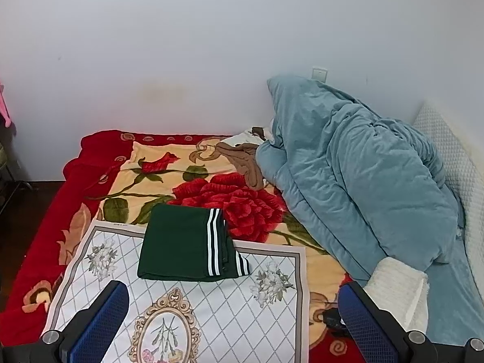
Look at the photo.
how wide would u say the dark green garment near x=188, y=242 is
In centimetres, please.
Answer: 30.2 cm
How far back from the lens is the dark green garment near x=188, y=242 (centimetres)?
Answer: 79.7 cm
